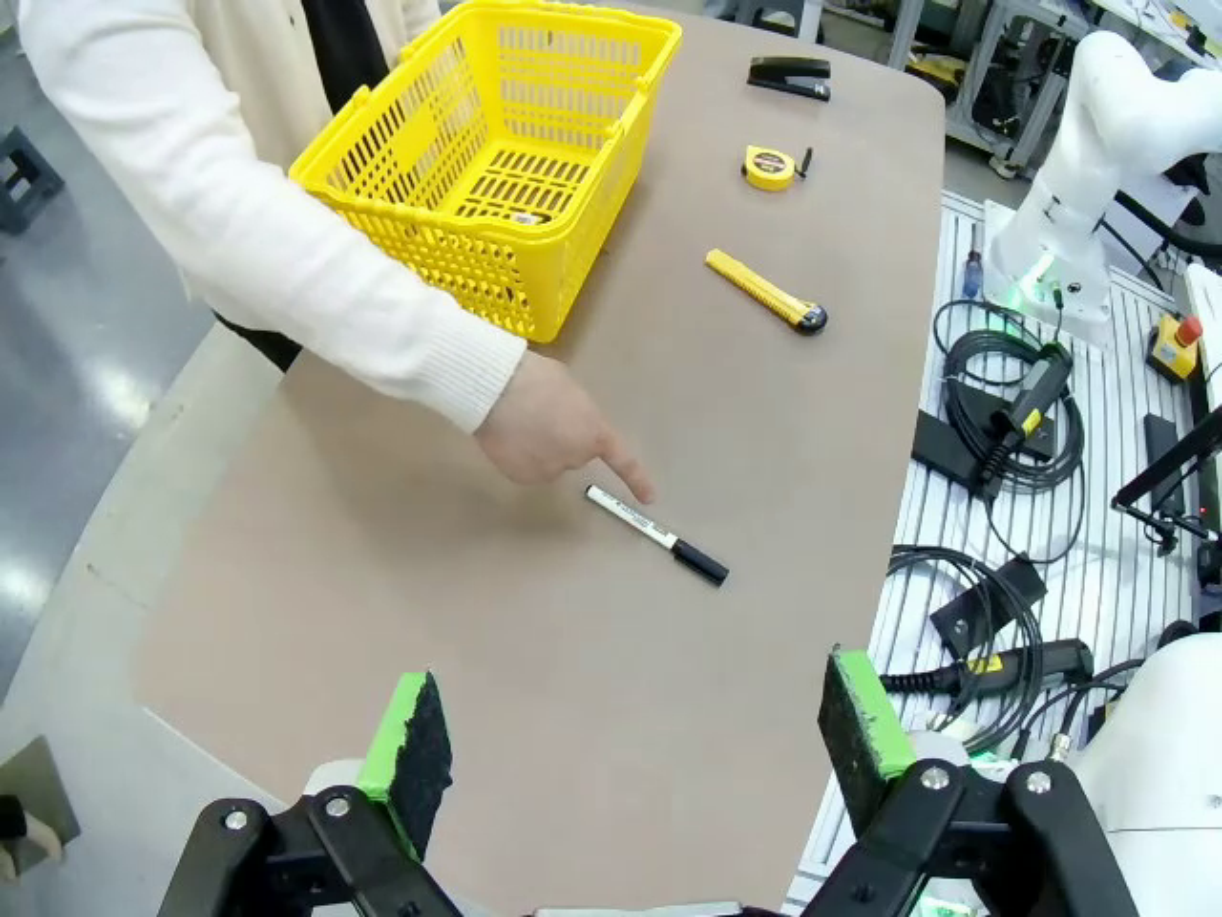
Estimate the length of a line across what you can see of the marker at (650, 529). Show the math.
Physical size ≈ 13.9 cm
Opposite edges: (587, 487), (725, 580)
Apparent size = √((725 - 587)² + (580 - 487)²) = 166 px
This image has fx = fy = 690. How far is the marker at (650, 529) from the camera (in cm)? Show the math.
Distance from the camera = focal length · physical size / apparent size = 690 · 13.9 / 166 = 57.8 cm
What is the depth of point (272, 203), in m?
0.41
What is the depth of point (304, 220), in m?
0.41
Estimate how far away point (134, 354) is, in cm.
178.1
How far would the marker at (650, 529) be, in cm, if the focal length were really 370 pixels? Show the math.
Distance from the camera = focal length · physical size / apparent size = 370 · 13.9 / 166 = 31.0 cm
